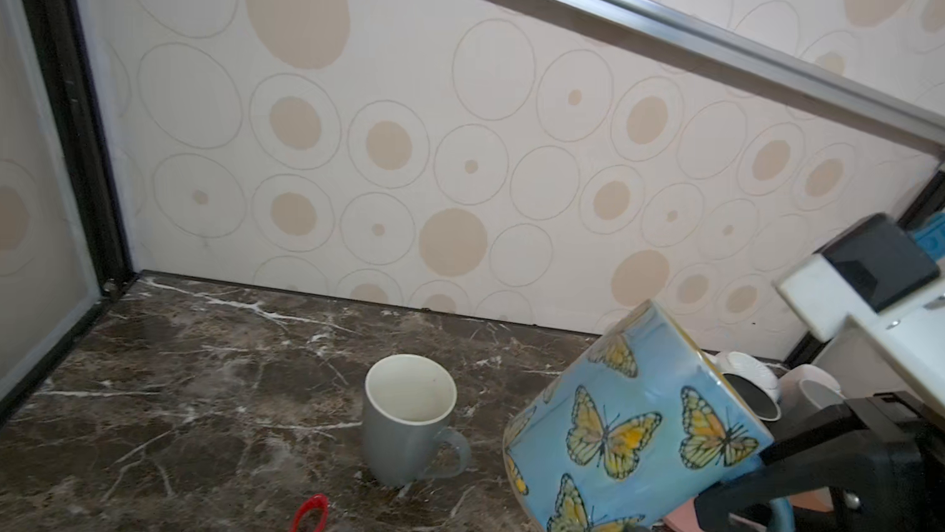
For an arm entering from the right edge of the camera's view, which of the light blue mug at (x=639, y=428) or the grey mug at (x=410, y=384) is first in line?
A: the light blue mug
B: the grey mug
A
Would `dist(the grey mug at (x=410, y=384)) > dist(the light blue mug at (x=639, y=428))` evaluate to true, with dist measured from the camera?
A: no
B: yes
B
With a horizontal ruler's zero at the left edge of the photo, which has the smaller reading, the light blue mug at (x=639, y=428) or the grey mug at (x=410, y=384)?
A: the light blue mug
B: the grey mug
B
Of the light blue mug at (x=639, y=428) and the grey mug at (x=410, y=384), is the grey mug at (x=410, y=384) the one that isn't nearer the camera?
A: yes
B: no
A
